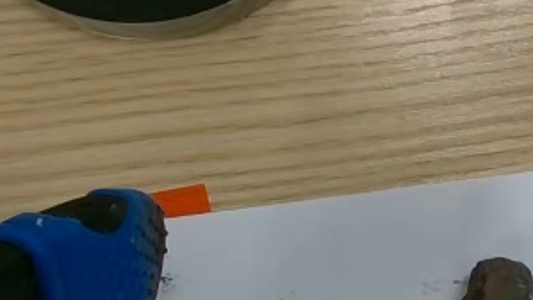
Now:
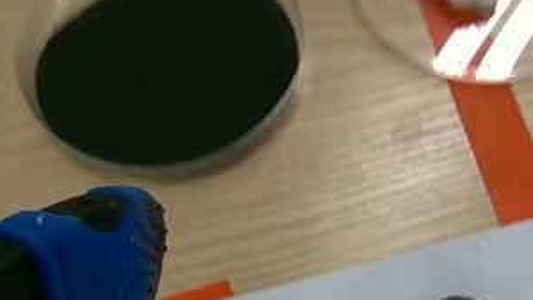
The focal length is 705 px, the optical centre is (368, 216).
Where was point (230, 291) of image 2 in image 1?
[207, 204]
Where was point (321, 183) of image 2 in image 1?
[346, 66]
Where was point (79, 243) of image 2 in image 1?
on the gripper
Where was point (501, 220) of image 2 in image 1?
out of view
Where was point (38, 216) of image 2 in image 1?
on the gripper
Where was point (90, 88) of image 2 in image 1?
out of view
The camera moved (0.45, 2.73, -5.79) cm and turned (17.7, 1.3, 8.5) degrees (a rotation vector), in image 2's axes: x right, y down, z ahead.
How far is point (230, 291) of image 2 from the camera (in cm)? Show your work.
Same point in image 1: (207, 204)
Lens distortion: small
Corrected for the turn = (207, 204) rotated by (-17.7, -1.3, -8.5) degrees = (198, 455)
Parallax in y = 455 - 291 = 164 px
Pixels from centre = 455 - 216 = 239 px
Depth = (focal length × move down - pixels from centre × move ahead) / parallax = (705 × 2.73 - 239 × (-5.79)) / 164 = (1924.65 - (-1383.81)) / 164 = 3308.46 / 164 = 20.2 cm
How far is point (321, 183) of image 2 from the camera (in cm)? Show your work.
Same point in image 1: (346, 66)
Lens distortion: small
Corrected for the turn = (346, 66) rotated by (-17.7, -1.3, -8.5) degrees = (325, 291)
Parallax in y = 291 - 183 = 108 px
Pixels from centre = 291 - 216 = 75 px
Depth = (focal length × move down - pixels from centre × move ahead) / parallax = (705 × 2.73 - 75 × (-5.79)) / 108 = (1924.65 - (-434.25)) / 108 = 2358.9 / 108 = 21.8 cm
